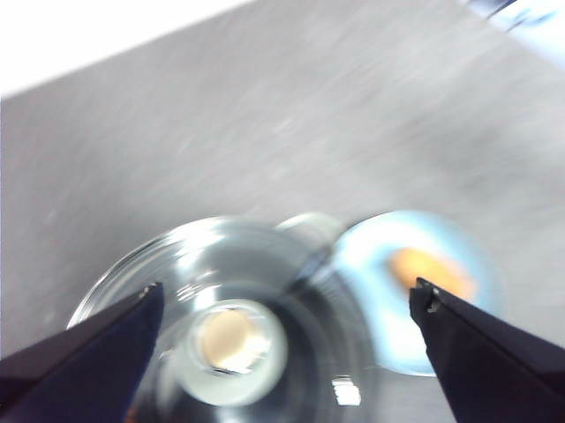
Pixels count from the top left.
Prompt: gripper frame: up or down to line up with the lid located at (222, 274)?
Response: For pointing at the lid located at (222, 274), the required vertical shift in the gripper frame is down.

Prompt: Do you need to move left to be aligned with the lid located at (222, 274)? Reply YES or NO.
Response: YES.

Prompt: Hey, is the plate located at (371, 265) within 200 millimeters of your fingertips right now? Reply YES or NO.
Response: NO.

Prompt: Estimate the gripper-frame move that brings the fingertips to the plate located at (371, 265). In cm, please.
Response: The TCP reaches the plate located at (371, 265) after a tool-frame translation of 10.6 centimeters to the right, 17.5 centimeters down and 34.7 centimeters forward.

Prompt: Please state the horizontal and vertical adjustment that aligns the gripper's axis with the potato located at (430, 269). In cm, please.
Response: Go 16.5 centimeters to the right and 15.6 centimeters down.

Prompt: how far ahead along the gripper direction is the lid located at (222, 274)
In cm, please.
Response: Around 22.4 centimeters to go.

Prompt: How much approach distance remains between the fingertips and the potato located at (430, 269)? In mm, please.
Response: 303 millimeters forward.

